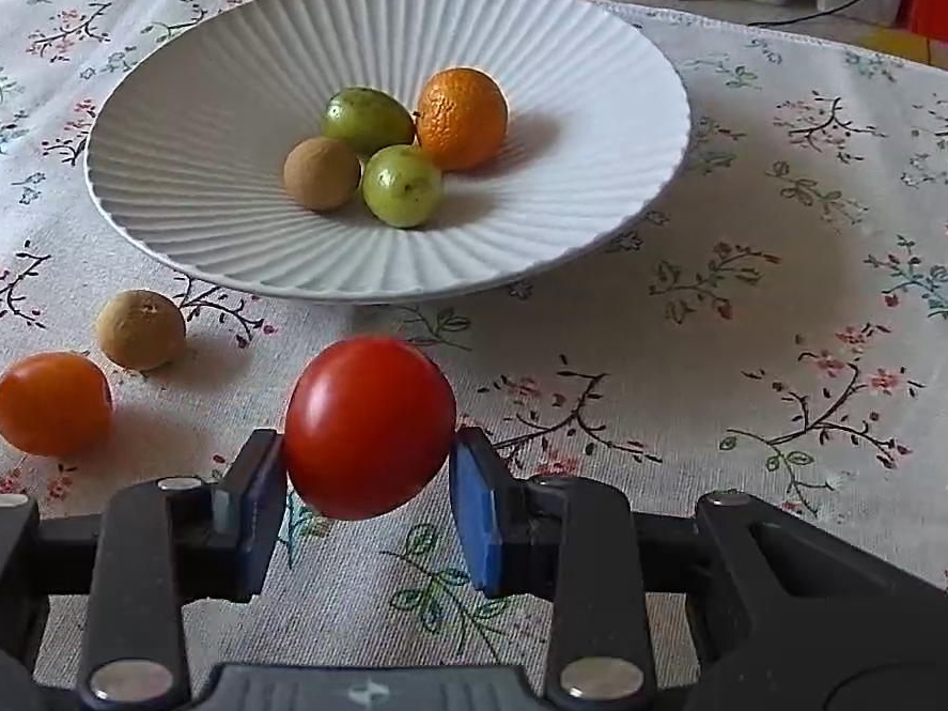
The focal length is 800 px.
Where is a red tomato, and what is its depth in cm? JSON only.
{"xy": [369, 431], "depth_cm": 12.9}
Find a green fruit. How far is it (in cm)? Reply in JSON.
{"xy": [404, 185], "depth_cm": 24.6}
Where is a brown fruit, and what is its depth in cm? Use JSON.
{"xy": [143, 335], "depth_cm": 22.5}
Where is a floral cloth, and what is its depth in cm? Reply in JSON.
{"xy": [927, 310], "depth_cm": 22.2}
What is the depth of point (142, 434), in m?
0.219
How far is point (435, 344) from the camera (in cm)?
23.1
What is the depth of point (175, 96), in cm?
29.8
